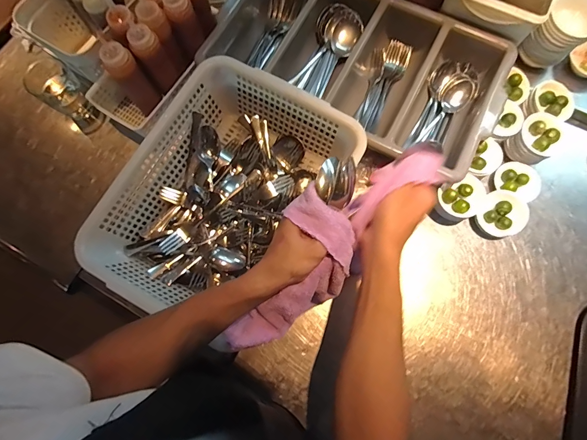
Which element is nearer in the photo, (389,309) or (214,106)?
(389,309)

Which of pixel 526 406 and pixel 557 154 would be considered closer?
pixel 526 406

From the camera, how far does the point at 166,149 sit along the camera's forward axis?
558 millimetres

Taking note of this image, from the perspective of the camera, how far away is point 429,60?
0.579 meters

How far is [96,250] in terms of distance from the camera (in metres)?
0.503

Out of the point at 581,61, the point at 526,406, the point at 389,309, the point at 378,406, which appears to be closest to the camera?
the point at 378,406

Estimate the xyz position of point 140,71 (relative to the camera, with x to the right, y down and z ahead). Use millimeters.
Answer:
(-293, -285, 649)

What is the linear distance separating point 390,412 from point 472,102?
542 mm

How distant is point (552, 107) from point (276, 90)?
1.579 feet

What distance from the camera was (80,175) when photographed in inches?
25.77

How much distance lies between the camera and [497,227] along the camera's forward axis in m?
0.572

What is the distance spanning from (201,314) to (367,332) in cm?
19.1

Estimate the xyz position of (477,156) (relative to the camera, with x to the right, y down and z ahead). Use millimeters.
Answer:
(319, -110, 582)

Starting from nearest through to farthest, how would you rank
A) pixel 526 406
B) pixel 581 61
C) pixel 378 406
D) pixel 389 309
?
pixel 378 406, pixel 389 309, pixel 526 406, pixel 581 61

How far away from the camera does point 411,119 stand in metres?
0.620

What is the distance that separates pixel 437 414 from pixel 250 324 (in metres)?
0.340

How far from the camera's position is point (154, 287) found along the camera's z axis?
0.512m

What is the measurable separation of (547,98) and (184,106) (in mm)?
617

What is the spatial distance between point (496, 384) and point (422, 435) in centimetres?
14.3

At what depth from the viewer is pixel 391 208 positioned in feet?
1.320

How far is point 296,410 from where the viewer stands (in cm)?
53.5

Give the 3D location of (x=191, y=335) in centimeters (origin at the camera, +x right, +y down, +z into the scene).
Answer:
(-11.6, 13.2, 38.6)
